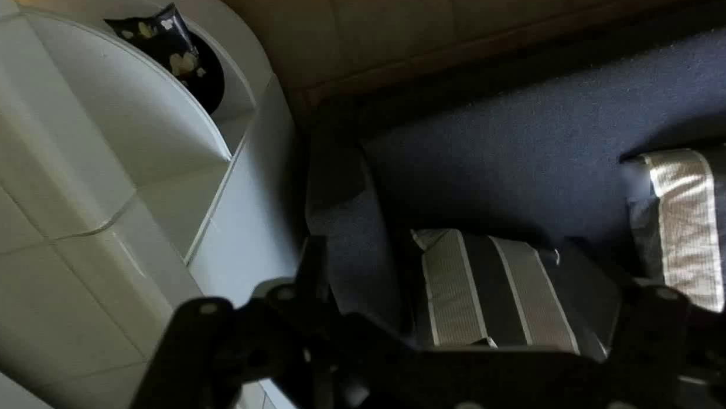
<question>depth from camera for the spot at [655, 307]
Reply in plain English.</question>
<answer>Approximately 0.108 metres.</answer>
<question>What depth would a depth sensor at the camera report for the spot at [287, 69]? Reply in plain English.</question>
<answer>That's 0.513 metres.</answer>
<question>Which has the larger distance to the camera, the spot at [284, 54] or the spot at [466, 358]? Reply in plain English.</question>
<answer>The farther one is the spot at [284, 54].</answer>
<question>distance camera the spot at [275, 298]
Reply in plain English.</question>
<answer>Maybe 0.112 metres.</answer>
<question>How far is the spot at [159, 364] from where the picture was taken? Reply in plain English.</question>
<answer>Somewhere near 0.089 metres.</answer>
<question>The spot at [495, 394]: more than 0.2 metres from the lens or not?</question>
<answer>no</answer>
